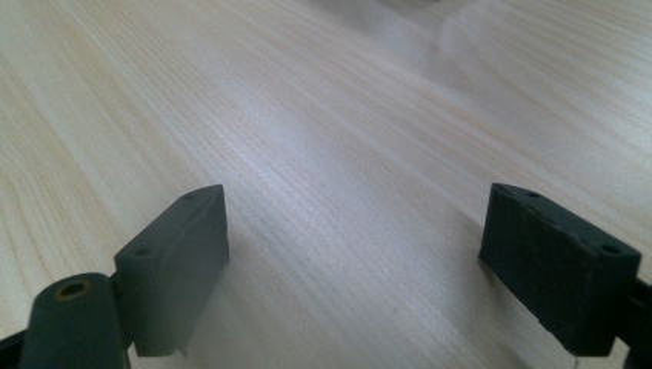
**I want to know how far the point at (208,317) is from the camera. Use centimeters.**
It's 9.3cm away.

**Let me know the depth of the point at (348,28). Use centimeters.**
Estimated at 15.4cm.

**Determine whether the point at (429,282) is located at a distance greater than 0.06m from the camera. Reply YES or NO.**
YES

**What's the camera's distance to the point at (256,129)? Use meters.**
0.125m from the camera.

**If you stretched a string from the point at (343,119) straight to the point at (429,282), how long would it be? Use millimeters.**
Estimated: 66mm.

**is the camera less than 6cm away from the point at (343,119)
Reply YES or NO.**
NO

